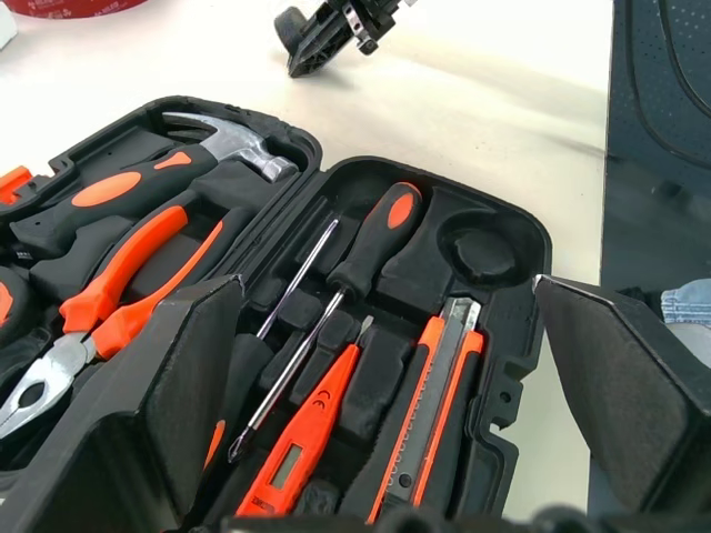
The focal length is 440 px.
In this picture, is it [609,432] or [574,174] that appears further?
[574,174]

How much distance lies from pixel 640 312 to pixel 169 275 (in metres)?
0.206

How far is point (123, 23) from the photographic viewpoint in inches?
16.89

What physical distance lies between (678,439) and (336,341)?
15.1cm

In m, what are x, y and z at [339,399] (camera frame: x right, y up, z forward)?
(-0.007, -0.056, 0.186)

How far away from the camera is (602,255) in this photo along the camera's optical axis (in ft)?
0.932

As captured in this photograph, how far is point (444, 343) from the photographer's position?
204mm

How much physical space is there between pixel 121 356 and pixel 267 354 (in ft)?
0.444

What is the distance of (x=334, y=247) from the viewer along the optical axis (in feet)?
0.805

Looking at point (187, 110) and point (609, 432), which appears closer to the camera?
point (609, 432)

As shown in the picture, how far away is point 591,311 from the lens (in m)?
0.080

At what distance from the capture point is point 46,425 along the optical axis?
17.5cm

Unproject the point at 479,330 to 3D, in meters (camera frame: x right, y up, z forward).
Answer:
(0.061, -0.031, 0.215)

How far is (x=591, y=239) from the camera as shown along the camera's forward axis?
0.932 feet

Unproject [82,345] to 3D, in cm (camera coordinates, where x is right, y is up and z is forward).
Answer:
(-12.0, -3.5, 19.1)

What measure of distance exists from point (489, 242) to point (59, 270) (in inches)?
8.97

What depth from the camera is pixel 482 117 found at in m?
0.363

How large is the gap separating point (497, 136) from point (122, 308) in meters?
0.291

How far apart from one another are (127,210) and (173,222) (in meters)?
0.028

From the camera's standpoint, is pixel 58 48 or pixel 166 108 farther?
pixel 58 48

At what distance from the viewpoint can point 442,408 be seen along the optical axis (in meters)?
0.184

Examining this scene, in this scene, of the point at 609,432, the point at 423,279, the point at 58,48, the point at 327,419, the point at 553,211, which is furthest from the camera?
the point at 58,48

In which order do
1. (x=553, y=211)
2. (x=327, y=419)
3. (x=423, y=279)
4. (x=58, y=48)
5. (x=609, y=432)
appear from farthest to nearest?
(x=58, y=48)
(x=553, y=211)
(x=423, y=279)
(x=327, y=419)
(x=609, y=432)
